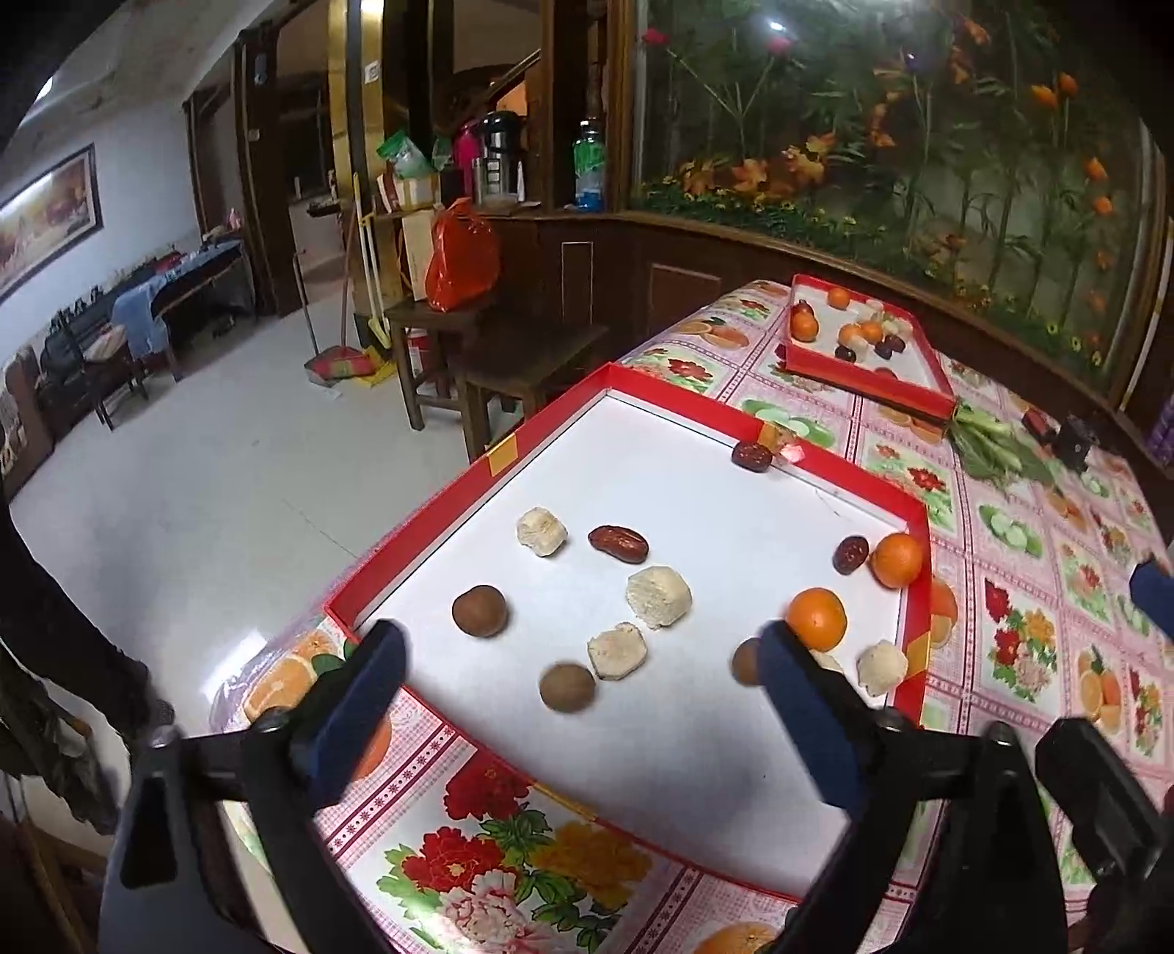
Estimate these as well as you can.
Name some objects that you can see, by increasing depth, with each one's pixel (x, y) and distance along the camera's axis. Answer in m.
1. orange fruit: [285, 685]; 0.176 m
2. brown round fruit: [565, 687]; 0.176 m
3. orange fruit: [817, 616]; 0.185 m
4. brown round fruit: [744, 660]; 0.190 m
5. brown round fruit: [482, 611]; 0.191 m
6. orange fruit: [898, 559]; 0.215 m
7. orange fruit: [943, 607]; 0.220 m
8. red and white tray: [497, 580]; 0.226 m
9. red and white tray: [914, 381]; 0.427 m
10. wooden stool: [524, 362]; 1.105 m
11. red plastic bag: [464, 265]; 1.222 m
12. wooden stool: [462, 323]; 1.251 m

